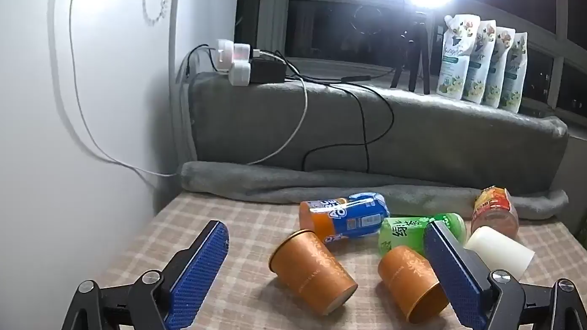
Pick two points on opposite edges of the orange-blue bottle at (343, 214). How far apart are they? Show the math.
Real size: about 5.7 cm
Edges: (341, 197), (347, 238)
Apparent size = sqrt((347 - 341)^2 + (238 - 197)^2) = 41 px
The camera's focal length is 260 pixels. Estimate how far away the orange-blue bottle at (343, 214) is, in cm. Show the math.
Distance from the camera = focal length * real size / apparent size = 260 * 5.7 / 41 = 36.1 cm
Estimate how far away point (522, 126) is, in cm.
41.8
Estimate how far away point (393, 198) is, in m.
0.43
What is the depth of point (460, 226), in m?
0.32
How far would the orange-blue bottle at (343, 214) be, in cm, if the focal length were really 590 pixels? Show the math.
Distance from the camera = focal length * real size / apparent size = 590 * 5.7 / 41 = 82.0 cm
